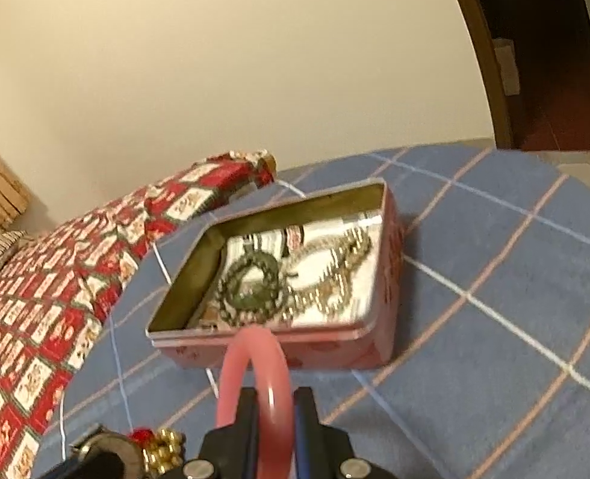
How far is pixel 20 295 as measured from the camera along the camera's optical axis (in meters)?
0.832

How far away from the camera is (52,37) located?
1.441m

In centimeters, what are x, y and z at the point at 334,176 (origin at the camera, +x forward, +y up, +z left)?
(42.3, 7.4, -4.6)

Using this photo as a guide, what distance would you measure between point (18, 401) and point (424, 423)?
0.533 meters

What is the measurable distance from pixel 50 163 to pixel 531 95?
2963 millimetres

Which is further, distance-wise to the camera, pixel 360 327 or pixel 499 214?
pixel 499 214

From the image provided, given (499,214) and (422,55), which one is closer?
(499,214)

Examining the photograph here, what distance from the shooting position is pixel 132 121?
1761mm

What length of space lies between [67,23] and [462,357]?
2.081 metres

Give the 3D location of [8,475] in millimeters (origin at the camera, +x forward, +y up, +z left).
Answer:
(287, -282, 366)

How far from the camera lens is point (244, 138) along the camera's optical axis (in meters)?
1.677

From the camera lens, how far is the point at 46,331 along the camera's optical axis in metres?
0.491

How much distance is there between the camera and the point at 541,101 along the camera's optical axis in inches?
59.85

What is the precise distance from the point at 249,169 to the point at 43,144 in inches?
83.02

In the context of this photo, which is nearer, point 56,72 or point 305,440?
point 305,440

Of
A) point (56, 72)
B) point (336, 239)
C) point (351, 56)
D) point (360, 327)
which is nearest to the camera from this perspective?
point (360, 327)

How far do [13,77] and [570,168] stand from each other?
294.5cm

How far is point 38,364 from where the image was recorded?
1.400ft

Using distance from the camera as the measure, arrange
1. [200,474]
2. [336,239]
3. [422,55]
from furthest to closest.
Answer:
[422,55] > [336,239] > [200,474]

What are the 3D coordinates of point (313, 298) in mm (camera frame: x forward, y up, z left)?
(293, -47, -15)

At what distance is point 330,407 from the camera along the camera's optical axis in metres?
0.213

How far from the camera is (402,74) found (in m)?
1.243

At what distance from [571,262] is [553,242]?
23mm
